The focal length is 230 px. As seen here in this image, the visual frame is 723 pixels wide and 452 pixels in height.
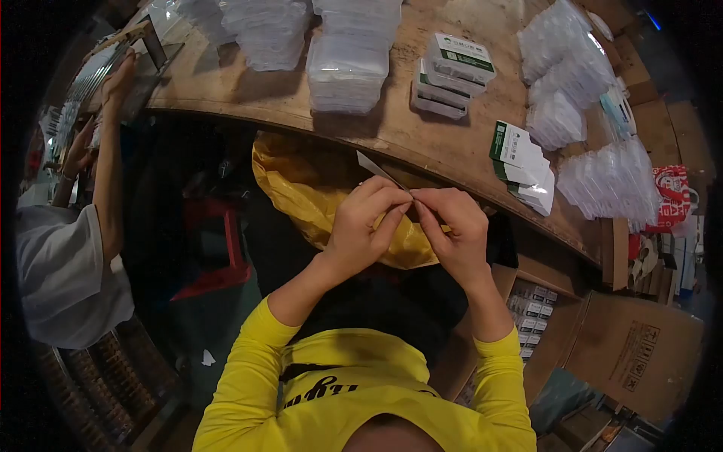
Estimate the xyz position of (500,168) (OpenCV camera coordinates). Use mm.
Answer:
(211, -112, 317)

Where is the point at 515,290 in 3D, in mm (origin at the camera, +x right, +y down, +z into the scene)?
(547, 196, 725)

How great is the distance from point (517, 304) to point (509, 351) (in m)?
0.539

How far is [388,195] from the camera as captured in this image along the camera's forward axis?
202mm

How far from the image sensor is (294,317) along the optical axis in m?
0.253

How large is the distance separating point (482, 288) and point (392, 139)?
0.225m

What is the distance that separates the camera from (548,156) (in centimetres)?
34.1

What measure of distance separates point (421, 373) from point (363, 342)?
0.136 metres

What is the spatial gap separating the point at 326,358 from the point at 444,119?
0.421 m

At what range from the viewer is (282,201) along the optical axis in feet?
1.274

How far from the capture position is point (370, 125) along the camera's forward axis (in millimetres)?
292

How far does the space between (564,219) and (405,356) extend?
41.6 cm

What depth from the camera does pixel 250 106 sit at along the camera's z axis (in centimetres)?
26.3

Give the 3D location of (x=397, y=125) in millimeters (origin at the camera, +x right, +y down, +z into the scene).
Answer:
(40, -160, 297)

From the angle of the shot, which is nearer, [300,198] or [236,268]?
[300,198]

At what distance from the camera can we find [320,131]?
0.283 m

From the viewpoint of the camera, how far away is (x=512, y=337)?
264 millimetres

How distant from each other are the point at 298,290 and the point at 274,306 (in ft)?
0.153

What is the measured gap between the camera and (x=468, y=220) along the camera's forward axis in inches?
7.69
